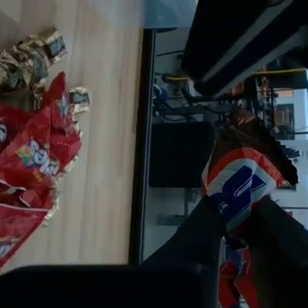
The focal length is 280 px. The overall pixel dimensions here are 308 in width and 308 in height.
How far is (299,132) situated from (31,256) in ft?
13.51

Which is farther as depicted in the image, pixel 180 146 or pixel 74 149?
pixel 180 146

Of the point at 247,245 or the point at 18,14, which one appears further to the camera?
the point at 18,14

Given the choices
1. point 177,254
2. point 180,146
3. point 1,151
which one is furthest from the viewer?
point 180,146

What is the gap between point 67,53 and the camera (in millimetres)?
322

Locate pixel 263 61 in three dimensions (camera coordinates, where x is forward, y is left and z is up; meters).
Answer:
(0.119, -0.049, 0.042)

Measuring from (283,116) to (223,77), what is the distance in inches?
165.61

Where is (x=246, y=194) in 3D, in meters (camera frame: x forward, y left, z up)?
(0.085, -0.029, -0.013)

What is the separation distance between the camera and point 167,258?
58 mm

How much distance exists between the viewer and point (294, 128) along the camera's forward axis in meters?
3.77

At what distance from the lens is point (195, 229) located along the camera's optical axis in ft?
0.24

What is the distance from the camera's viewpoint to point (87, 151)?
37.5cm

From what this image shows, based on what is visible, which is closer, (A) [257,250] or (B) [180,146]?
(A) [257,250]

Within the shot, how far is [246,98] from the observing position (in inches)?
119.22

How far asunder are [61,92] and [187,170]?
2.25 m

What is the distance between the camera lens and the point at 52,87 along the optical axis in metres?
0.27

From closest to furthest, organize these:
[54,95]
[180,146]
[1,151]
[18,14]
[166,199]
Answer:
[1,151]
[54,95]
[18,14]
[180,146]
[166,199]

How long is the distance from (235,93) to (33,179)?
3138 millimetres

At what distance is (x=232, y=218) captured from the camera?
87mm

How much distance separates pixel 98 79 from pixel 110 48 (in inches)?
2.51

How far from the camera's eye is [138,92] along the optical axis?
516mm

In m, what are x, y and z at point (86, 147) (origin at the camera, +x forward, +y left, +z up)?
(0.373, 0.083, 0.008)
